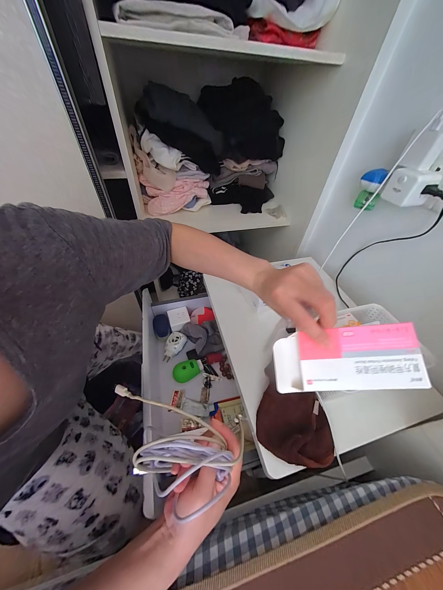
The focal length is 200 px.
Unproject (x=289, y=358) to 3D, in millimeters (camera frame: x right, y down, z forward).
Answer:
(84, 79, 249)

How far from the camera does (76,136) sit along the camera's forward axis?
1.303ft

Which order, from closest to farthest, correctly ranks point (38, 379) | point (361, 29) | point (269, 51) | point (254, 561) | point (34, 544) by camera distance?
point (38, 379)
point (254, 561)
point (34, 544)
point (269, 51)
point (361, 29)

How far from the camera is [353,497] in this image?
28.4 centimetres

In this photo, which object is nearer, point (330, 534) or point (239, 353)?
point (330, 534)

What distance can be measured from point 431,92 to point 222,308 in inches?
32.09

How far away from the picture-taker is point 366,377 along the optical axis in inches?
8.96

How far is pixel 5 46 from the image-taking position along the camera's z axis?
0.988 feet

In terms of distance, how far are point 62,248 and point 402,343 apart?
1.216 ft

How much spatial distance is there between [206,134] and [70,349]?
731 mm

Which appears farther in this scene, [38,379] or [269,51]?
[269,51]

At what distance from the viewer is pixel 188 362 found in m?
0.548

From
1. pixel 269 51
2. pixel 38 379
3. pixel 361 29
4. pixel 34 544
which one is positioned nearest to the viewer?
pixel 38 379

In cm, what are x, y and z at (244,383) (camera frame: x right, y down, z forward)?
(6.2, 23.5, 53.0)

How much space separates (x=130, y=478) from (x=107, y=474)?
0.044 metres

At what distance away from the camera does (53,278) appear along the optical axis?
18.6 centimetres

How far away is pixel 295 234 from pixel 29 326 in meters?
0.833

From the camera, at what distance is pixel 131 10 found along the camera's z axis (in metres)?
0.367

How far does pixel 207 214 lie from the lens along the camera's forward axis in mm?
772

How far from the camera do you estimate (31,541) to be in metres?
0.347

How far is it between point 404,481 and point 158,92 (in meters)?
0.980

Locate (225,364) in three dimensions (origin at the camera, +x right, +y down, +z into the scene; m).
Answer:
(0.011, 0.200, 0.573)
